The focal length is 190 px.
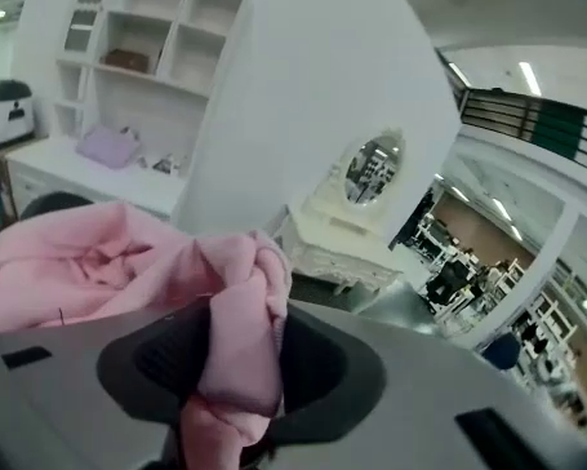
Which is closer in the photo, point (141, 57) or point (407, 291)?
point (141, 57)

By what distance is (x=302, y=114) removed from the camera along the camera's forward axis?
3.725ft

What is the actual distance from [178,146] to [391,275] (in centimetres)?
183.4

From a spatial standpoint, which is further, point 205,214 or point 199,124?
point 205,214

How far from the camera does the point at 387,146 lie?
56.06 inches

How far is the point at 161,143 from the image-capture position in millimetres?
990

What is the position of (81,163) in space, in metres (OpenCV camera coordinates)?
(-1.101, -0.347, 0.604)

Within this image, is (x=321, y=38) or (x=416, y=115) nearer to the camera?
(x=321, y=38)

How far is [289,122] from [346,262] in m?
1.006

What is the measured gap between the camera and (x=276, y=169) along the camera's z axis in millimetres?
1319

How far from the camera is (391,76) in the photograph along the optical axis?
111.1 centimetres

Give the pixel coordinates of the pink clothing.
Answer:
(241, 324)

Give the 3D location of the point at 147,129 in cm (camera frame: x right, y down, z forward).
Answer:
(-91.5, -66.7, 90.6)

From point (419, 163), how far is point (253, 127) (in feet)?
4.721

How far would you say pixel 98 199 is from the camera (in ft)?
1.965

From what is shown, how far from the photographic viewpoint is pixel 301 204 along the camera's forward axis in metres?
1.532

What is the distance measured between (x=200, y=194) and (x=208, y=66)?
865 mm

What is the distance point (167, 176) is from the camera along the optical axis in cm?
94.8
